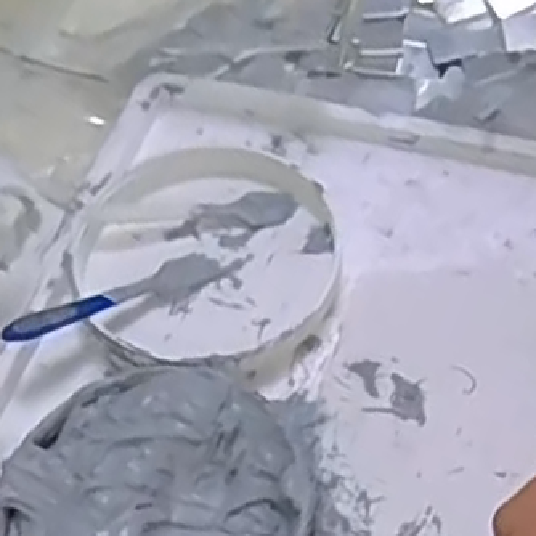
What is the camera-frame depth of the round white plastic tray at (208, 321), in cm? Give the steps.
Opposite edges: (67, 268), (340, 268)
Physical size parallel to the image plane ≈ 10.3 cm
Size in the image = 340 - 67 = 273 px
Focal length ≈ 1030 px
Depth = focal length × physical size / size in the image = 1030 × 10.3 / 273 = 38.9 cm
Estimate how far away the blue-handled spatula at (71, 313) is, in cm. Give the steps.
Opposite edges: (1, 340), (239, 260)
Physical size parallel to the image plane ≈ 9.0 cm
Size in the image = √((239 - 1)² + (340 - 260)²) = 251 px
Depth = focal length × physical size / size in the image = 1030 × 9.0 / 251 = 36.9 cm
